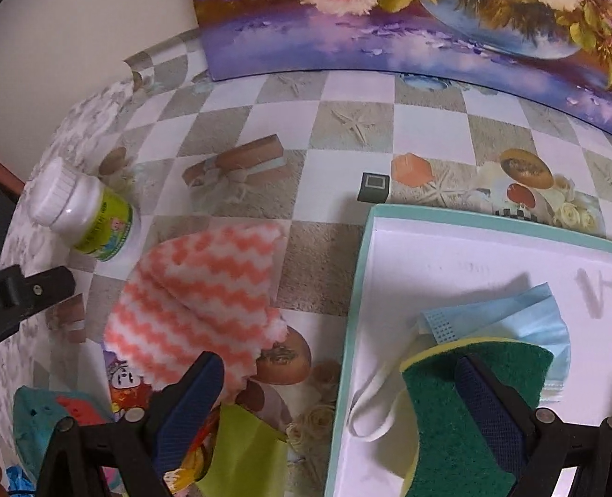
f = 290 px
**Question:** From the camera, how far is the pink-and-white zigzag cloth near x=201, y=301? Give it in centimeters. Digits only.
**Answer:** 15.2

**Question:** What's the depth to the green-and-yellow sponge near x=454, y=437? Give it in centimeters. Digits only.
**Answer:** 9.5

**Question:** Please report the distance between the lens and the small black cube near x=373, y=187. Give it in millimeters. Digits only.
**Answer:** 195

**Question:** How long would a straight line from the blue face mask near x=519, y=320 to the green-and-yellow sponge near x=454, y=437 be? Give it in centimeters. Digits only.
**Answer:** 7.1

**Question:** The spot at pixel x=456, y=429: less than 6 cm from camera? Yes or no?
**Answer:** No

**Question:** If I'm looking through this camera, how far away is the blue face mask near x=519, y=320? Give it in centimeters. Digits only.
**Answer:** 11.8

